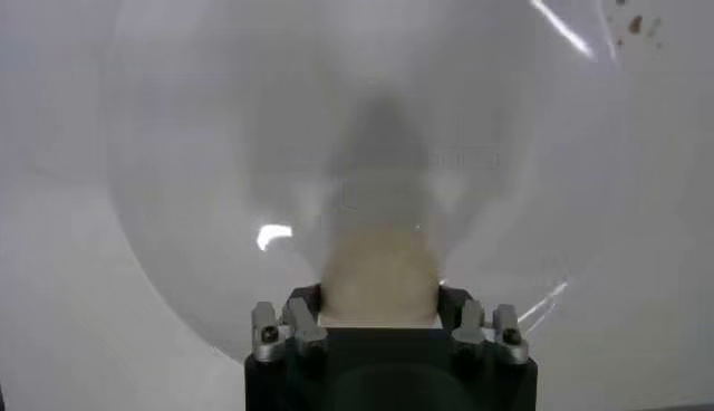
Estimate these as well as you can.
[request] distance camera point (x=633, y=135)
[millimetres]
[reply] That's 257 millimetres.
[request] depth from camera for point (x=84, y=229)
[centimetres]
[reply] Looks like 24.7 centimetres.
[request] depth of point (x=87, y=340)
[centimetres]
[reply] Close to 26.0 centimetres.
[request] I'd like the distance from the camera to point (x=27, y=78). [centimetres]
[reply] Roughly 22.9 centimetres.
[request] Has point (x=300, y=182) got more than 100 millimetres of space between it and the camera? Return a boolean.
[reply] true
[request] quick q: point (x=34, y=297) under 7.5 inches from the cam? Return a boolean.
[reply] false
